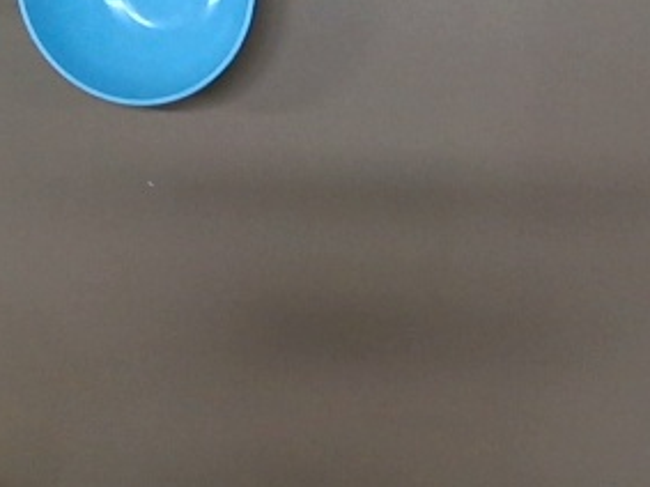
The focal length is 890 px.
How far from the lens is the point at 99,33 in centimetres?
53.8

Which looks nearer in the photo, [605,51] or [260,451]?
[605,51]

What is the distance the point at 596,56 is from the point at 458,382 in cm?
22.7

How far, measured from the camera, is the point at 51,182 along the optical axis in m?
0.586

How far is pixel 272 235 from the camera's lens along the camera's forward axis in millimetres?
579

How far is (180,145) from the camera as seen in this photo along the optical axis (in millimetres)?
570

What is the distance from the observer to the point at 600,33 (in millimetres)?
524

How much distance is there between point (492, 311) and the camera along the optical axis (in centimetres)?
57.5

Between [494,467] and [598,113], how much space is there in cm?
24.6

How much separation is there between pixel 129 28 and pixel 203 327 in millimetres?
198

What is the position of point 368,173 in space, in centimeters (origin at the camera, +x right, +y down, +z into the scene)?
(2.8, -4.4, 56.2)

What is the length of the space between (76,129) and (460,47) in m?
0.249

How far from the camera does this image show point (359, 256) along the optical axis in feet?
1.890

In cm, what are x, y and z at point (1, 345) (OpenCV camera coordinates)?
(-22.0, 6.9, 62.0)

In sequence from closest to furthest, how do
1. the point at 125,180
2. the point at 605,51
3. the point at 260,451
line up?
the point at 605,51
the point at 125,180
the point at 260,451

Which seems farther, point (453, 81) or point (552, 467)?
point (552, 467)

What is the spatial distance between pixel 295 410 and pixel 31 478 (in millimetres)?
198

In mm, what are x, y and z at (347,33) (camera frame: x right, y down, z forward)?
(14, -129, 541)

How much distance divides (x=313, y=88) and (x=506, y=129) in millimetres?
122

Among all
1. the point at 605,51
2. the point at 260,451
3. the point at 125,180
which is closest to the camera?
the point at 605,51

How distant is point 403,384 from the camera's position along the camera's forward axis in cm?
59.5

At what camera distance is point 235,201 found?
57.6 cm
